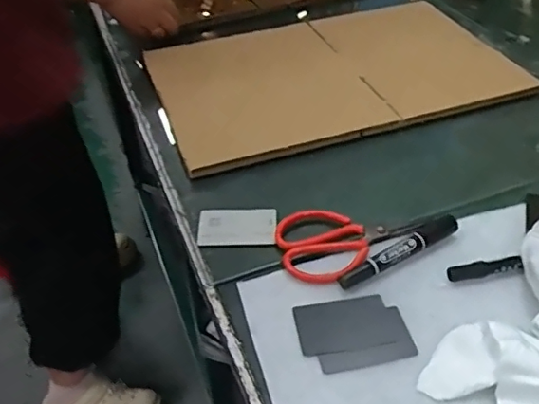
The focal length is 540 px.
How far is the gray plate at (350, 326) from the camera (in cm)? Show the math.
Opposite edges: (297, 334), (388, 319)
Actual size across the view: about 8.5 cm
Size in the image = sqrt((388 - 297)^2 + (334 - 319)^2) = 92 px
Distance = focal length * actual size / size in the image = 540 * 8.5 / 92 = 49.9 cm
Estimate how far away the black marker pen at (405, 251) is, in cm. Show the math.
Opposite edges: (338, 282), (455, 219)
Actual size across the view: about 13.5 cm
Size in the image = sqrt((455 - 338)^2 + (282 - 219)^2) = 133 px
Distance = focal length * actual size / size in the image = 540 * 13.5 / 133 = 54.8 cm
